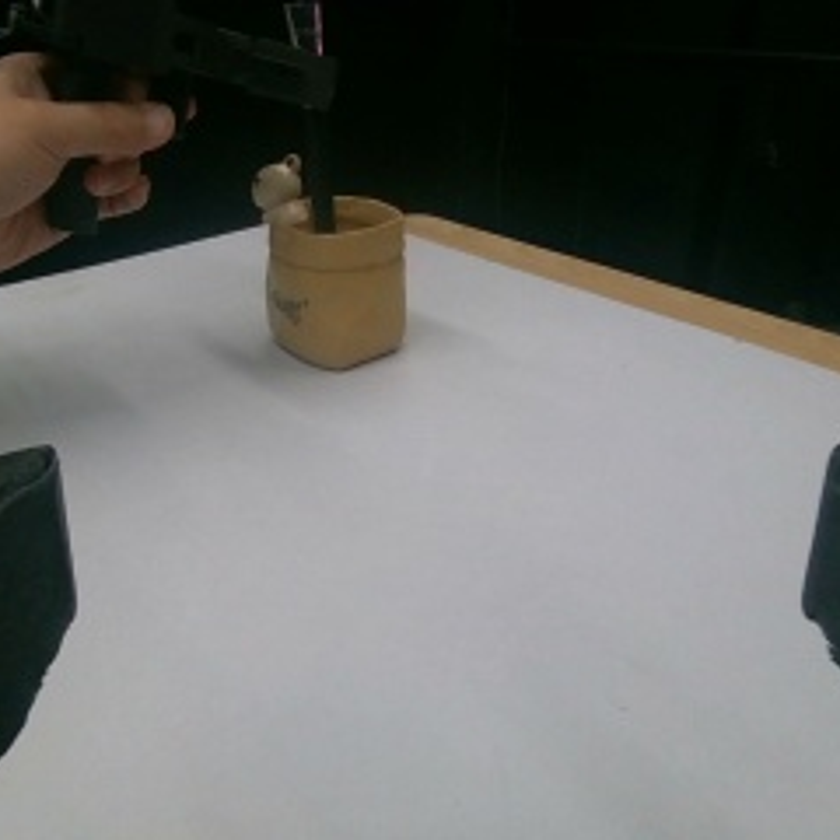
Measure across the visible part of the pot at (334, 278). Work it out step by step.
Physical span ≈ 7.4 cm
Edges: (267, 264), (404, 264)
Span in the image = 404 - 267 = 137 px
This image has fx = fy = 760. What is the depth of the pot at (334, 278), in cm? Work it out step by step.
Distance from the camera = focal length · physical span / span in the image = 760 · 7.4 / 137 = 41.1 cm
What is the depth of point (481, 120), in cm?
145.3
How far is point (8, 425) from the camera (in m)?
0.38
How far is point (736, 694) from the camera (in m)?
0.23
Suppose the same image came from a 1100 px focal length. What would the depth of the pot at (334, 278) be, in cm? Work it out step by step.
Distance from the camera = focal length · physical span / span in the image = 1100 · 7.4 / 137 = 59.4 cm
